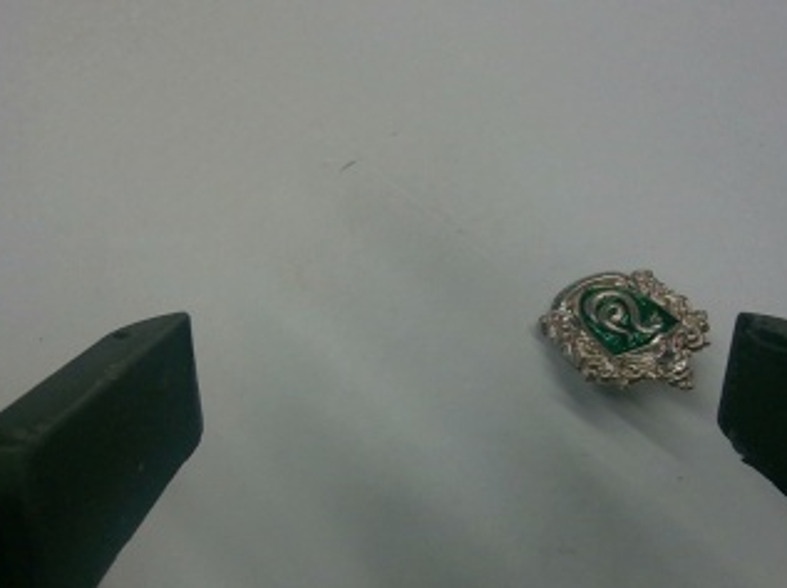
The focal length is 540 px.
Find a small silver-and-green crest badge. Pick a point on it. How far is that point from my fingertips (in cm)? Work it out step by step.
Where the fingertips would meet: at (453, 328), depth ≈ 11.2 cm
Small silver-and-green crest badge: at (626, 328), depth ≈ 12.6 cm
Forward = object depth − fingertip depth = 12.6 − 11.2 = 1.4 cm
Right of the fingertips ≈ 4.2 cm
Down from the fingertips ≈ 0.1 cm
Straight-line distance = √(forward² + right² + down²) = √(1.4² + 4.2² + 0.1²) = 4.4 cm
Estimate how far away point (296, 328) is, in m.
0.144
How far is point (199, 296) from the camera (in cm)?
15.0
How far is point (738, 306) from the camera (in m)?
0.141
